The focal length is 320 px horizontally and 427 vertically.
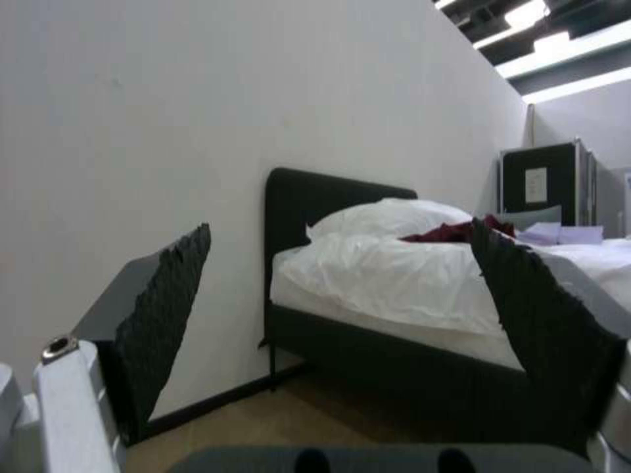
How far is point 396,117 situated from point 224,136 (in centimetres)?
135.9

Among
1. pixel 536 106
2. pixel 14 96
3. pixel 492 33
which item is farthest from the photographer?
pixel 492 33

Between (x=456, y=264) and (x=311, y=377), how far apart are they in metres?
0.978

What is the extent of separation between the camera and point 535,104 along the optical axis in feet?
15.271

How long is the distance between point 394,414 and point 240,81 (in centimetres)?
124.9

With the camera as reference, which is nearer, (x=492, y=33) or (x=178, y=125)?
(x=178, y=125)

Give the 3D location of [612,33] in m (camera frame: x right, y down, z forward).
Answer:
(4.748, -2.446, 5.147)

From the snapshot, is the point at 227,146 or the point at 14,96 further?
the point at 227,146

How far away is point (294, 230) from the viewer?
1580 millimetres

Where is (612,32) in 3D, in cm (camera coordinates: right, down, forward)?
(473.6, -246.1, 514.5)

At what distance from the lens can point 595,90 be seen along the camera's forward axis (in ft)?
13.634

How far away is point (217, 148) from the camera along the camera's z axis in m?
1.345

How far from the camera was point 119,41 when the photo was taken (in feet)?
3.585

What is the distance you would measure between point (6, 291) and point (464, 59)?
3486mm

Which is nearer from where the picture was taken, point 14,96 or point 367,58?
point 14,96

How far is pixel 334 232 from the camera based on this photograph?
4.609ft

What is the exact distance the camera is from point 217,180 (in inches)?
53.05

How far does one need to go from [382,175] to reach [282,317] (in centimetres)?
112.0

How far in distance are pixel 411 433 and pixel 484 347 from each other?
19.76 inches

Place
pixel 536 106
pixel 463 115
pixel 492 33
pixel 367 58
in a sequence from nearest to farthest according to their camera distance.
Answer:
pixel 367 58 → pixel 463 115 → pixel 536 106 → pixel 492 33

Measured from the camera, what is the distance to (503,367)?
2.548ft

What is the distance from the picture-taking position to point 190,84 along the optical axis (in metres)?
1.263

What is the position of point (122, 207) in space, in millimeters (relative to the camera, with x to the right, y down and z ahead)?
(-673, -78, 1106)
